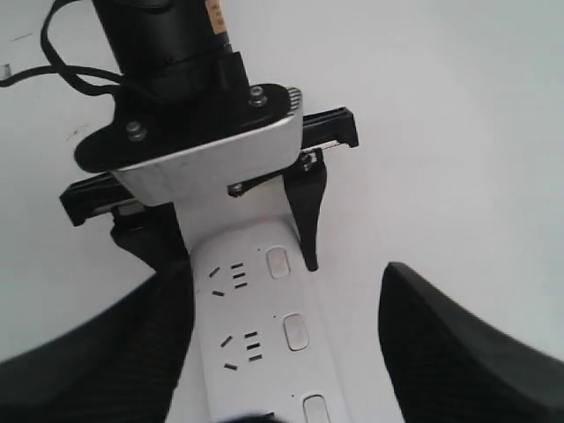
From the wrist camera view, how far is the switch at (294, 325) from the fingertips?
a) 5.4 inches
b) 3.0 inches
a) 5.4 inches
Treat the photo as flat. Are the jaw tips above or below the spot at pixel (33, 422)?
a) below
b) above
b) above
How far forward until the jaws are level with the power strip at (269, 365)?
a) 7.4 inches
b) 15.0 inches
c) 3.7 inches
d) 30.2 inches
c) 3.7 inches
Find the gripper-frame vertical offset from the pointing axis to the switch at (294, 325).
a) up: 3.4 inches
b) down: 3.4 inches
b) down: 3.4 inches
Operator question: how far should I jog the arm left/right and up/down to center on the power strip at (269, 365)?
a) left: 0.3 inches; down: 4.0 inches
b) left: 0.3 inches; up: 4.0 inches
a) left: 0.3 inches; down: 4.0 inches
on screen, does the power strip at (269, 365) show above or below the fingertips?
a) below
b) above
a) below
